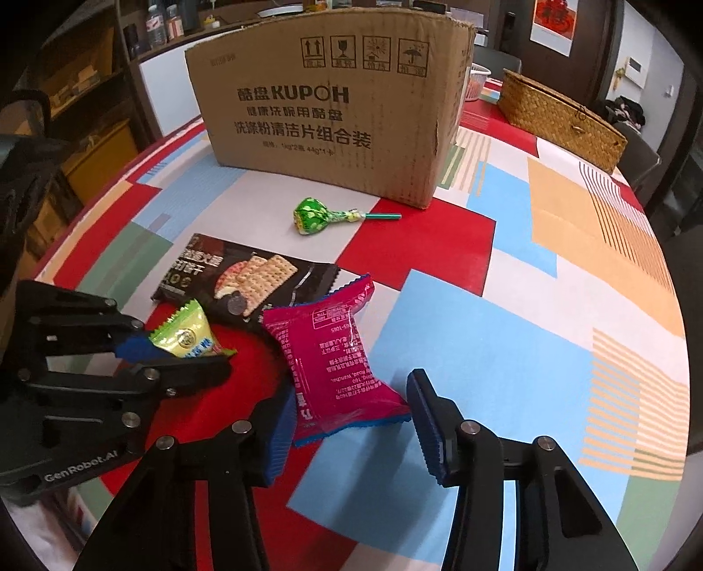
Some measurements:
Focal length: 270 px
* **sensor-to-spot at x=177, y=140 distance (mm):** 321
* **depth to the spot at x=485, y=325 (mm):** 150
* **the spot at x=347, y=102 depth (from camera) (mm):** 141
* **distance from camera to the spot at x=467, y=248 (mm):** 181
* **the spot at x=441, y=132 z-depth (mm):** 139
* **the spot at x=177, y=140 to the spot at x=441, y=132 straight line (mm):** 431
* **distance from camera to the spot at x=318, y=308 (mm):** 115
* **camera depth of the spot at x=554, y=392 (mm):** 126
